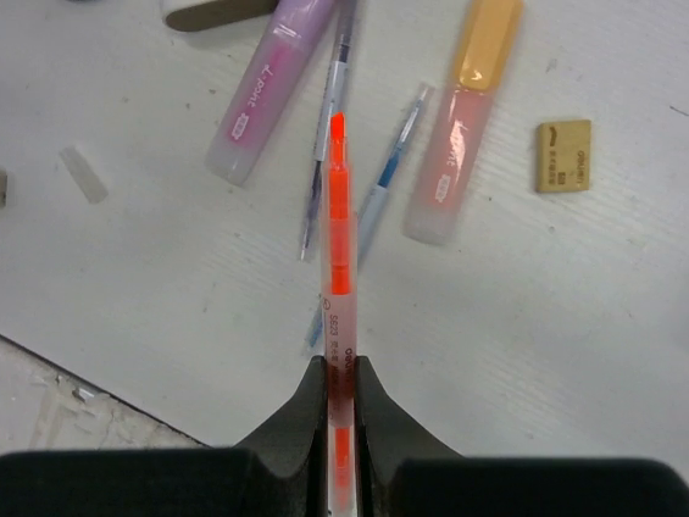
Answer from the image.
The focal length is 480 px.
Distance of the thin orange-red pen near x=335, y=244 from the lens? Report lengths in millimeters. I'd say 123 millimeters.
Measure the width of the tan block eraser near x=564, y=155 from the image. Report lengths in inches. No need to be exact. About 1 inch across.
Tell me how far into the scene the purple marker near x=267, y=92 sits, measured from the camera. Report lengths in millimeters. That's 233 millimeters.
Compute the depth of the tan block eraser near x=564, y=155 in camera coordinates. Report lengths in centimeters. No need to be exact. 22 centimeters from the camera.
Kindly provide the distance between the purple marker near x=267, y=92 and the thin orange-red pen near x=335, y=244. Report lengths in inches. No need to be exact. Straight line: 6 inches.
